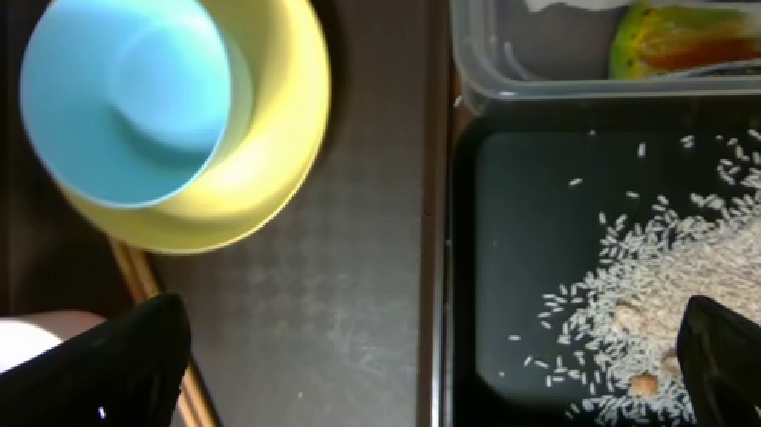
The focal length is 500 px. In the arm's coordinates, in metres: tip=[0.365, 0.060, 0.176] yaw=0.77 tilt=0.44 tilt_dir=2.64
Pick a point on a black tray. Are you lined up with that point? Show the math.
Black tray: at (525, 225)
Spot straight below the gripper: (474, 218)
Error right in the image: about 0.028 m
Error up in the image: about -0.005 m
Image right, in the arm's axes = (cos(yaw), sin(yaw)) = (cos(0.77), sin(0.77)) = (0.718, 0.696)
Image up, in the arm's axes = (-sin(yaw), cos(yaw)) = (-0.696, 0.718)
Move = error right * image right + error up * image up = 0.028 * (0.718, 0.696) + (-0.005) * (-0.696, 0.718) = (0.024, 0.016) m
Goal = tip + move = (0.365, 0.060) + (0.024, 0.016) = (0.389, 0.076) m
Distance to move = sqrt(0.024^2 + 0.016^2) = 0.029 m
Lined up (within 0.02 m)? 0.029 >= 0.02, so no
